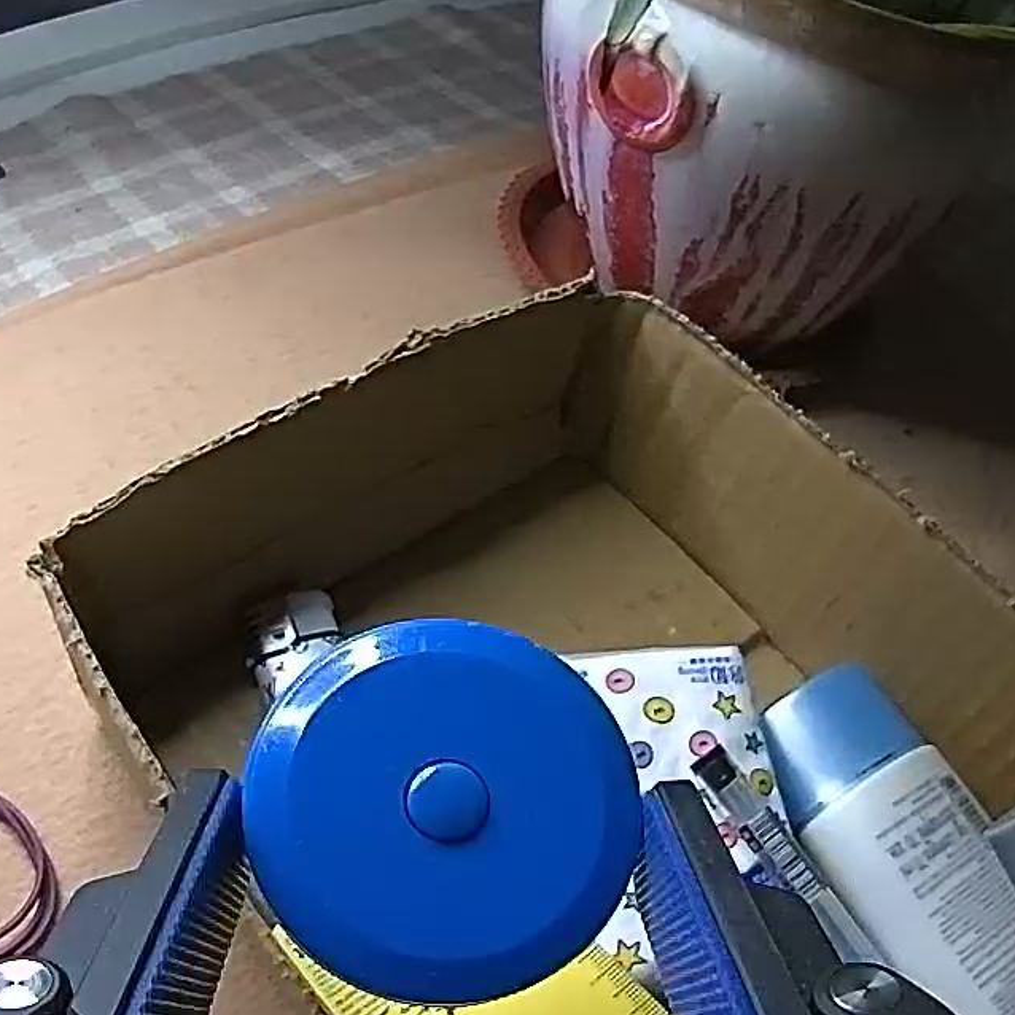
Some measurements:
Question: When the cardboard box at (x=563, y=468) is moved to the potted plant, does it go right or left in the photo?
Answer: right

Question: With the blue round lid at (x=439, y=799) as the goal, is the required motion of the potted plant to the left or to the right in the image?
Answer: left

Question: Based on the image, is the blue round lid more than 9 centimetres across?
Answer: nope

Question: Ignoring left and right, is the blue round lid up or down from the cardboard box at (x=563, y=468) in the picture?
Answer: down

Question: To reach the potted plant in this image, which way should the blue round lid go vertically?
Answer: up

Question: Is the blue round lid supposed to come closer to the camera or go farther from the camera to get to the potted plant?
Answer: farther

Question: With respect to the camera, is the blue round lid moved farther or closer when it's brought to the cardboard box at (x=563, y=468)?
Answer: farther

